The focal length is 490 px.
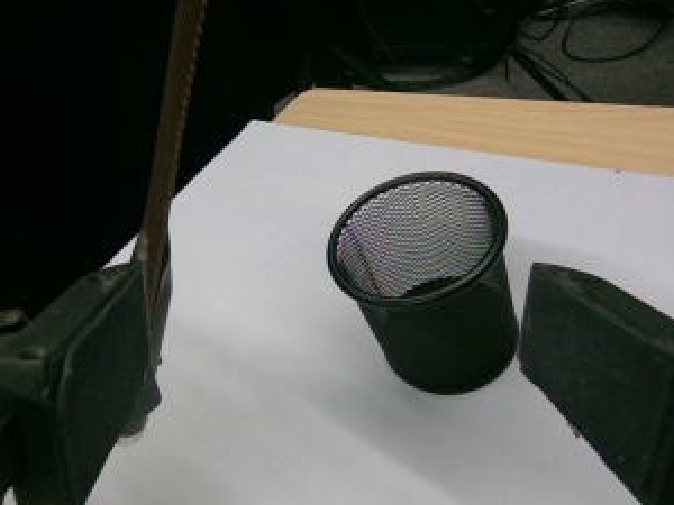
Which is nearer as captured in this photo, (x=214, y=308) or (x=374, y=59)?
(x=214, y=308)

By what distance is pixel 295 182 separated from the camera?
18.94 inches

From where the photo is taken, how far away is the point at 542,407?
0.270m

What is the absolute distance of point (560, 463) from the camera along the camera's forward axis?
0.820ft

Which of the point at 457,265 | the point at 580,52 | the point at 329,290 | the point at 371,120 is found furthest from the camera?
the point at 580,52

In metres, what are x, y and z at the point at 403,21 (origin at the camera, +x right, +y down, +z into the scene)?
(0.208, -0.741, 1.590)

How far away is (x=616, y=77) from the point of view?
4.629 feet

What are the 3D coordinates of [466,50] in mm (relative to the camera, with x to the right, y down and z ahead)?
(412, -653, 1622)

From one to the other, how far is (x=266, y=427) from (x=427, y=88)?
1.548 meters

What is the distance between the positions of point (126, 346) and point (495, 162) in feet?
1.225

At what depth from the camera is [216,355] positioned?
36.9 centimetres

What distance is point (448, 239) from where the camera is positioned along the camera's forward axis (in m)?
0.305

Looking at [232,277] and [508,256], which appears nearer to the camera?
[508,256]

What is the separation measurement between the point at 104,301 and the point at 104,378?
12mm

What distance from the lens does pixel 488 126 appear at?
0.469 m

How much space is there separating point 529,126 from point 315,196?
198mm

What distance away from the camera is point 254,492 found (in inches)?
11.36
